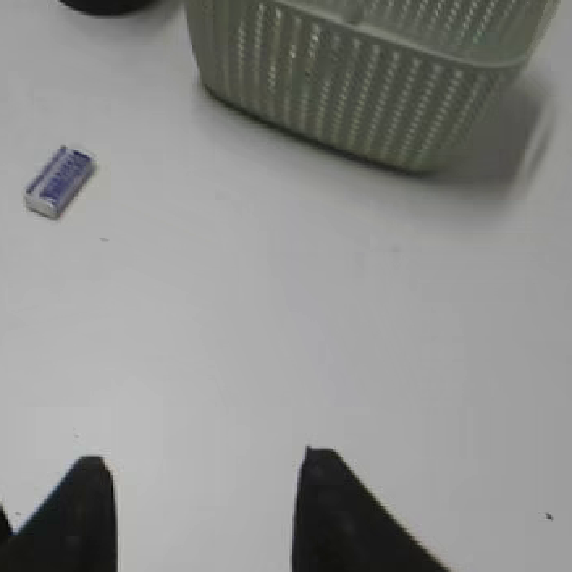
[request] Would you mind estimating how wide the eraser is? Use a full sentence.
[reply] The physical width of the eraser comes out to 25 mm.
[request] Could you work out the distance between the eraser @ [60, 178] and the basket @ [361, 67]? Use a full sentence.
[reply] Measured point to point, the eraser and the basket are 175 mm apart.
